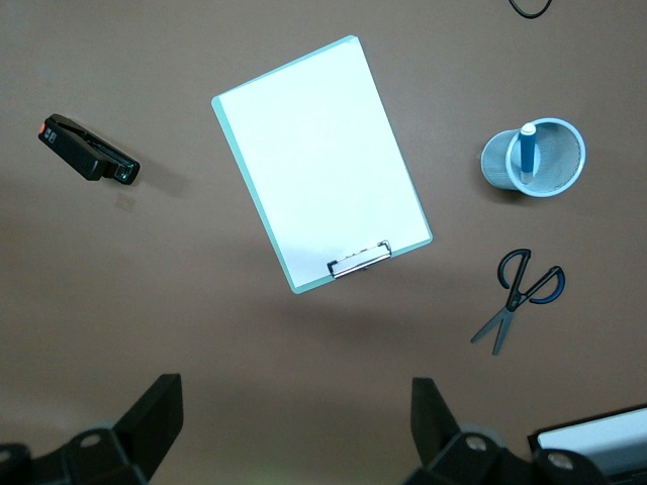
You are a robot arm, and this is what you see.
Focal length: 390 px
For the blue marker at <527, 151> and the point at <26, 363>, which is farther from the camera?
The point at <26, 363>.
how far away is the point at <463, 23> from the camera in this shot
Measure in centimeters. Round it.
Approximately 52 centimeters.
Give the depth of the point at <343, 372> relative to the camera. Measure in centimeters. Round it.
Approximately 61 centimeters.
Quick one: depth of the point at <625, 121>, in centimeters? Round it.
Approximately 53 centimeters.
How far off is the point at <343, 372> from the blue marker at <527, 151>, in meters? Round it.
Approximately 0.40 meters.
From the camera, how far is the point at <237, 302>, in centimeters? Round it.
Approximately 60 centimeters.
